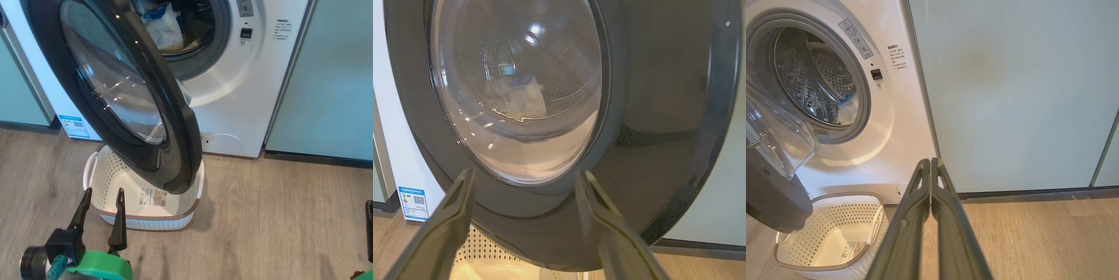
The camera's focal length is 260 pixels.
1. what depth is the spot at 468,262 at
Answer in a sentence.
From where the picture was taken, the spot at 468,262 is about 58.7 centimetres away.
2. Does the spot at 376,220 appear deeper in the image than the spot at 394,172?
yep
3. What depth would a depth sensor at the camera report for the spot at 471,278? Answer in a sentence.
From the lens, the spot at 471,278 is about 56.4 centimetres away.
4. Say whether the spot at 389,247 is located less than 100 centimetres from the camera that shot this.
yep
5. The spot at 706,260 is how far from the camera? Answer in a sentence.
The spot at 706,260 sits 74.6 centimetres from the camera.
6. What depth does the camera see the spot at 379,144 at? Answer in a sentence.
The camera sees the spot at 379,144 at a depth of 51.6 centimetres.
